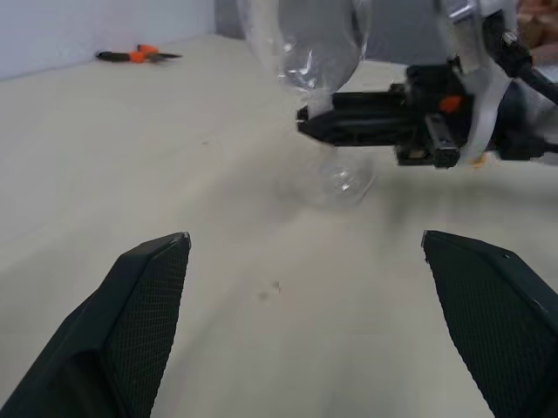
Measured from the camera, point [122, 344] is 6.2 cm away.
Measured from the camera, point [352, 206] is 28.4 cm away.
Measured from the camera, point [295, 191] is 29.9 cm away.
Measured from the camera, point [166, 313] is 8.2 cm away.
Measured from the camera, point [400, 139] is 21.4 cm away.
Measured from the camera, point [180, 246] is 9.6 cm away.
